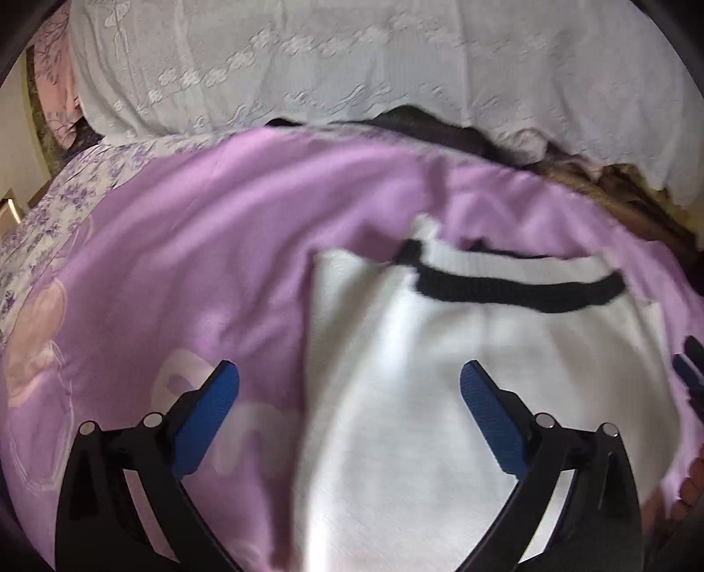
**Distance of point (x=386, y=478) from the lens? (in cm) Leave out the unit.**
11

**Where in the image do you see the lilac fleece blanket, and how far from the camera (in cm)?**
(x=220, y=247), 20 centimeters

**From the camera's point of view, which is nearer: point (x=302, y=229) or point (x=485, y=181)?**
point (x=302, y=229)

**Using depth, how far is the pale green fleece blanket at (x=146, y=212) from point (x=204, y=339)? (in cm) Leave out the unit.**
Pale green fleece blanket not visible

